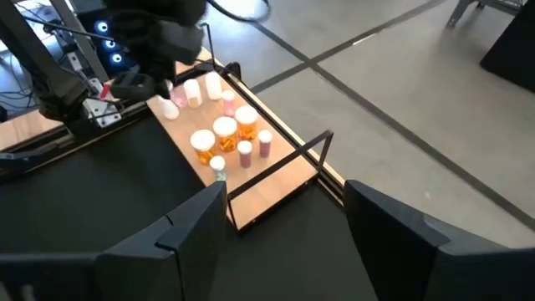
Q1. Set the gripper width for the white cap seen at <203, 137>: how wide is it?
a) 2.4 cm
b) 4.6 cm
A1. b) 4.6 cm

